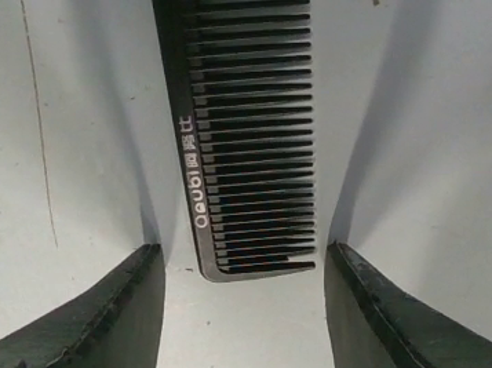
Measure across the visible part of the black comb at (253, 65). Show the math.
Real size ≈ 2.8 cm
Edges: (164, 67), (308, 64)
Apparent size = √((308 − 164)² + (67 − 64)²) = 144 px
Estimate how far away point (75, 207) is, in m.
0.140
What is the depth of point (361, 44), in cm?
11.3
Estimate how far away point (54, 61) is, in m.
0.115
